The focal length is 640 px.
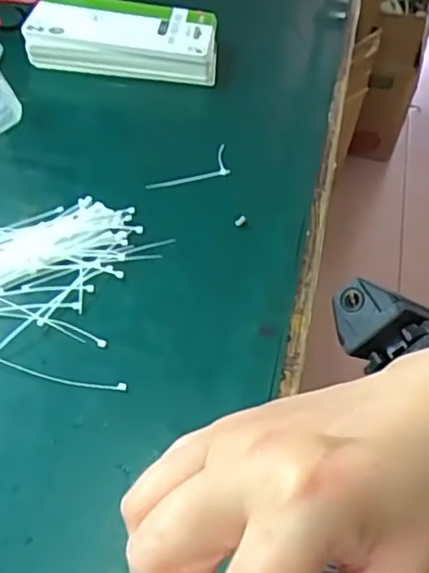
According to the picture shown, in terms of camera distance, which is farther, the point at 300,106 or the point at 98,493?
the point at 300,106

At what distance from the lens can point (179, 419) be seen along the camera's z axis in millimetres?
368

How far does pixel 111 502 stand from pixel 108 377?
0.08 metres

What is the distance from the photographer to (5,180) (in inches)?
20.29

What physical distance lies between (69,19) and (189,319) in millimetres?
390

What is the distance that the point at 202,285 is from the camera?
1.481ft

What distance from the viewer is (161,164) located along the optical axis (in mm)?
542

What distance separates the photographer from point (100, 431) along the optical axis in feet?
1.18

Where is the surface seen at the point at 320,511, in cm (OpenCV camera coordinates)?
(2.9, 6.1, 16.8)

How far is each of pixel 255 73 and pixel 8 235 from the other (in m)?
0.36

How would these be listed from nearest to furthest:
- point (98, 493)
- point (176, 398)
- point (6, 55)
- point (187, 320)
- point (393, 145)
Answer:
point (98, 493)
point (176, 398)
point (187, 320)
point (6, 55)
point (393, 145)

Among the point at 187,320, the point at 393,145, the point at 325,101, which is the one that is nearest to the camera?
the point at 187,320

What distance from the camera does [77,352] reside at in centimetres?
39.8

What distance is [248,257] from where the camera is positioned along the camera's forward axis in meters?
0.48

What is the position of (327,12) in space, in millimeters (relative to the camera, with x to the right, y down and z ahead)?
(136, -329, 797)

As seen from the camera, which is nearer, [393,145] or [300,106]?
[300,106]

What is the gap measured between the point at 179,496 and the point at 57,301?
0.26 metres

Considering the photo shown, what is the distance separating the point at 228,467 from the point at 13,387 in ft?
0.73

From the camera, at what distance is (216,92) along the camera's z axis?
2.163 ft

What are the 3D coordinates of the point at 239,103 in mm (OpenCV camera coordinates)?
(25, -182, 655)

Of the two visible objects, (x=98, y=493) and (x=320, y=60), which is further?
(x=320, y=60)

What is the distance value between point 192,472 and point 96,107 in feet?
1.59

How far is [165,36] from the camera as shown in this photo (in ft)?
2.13
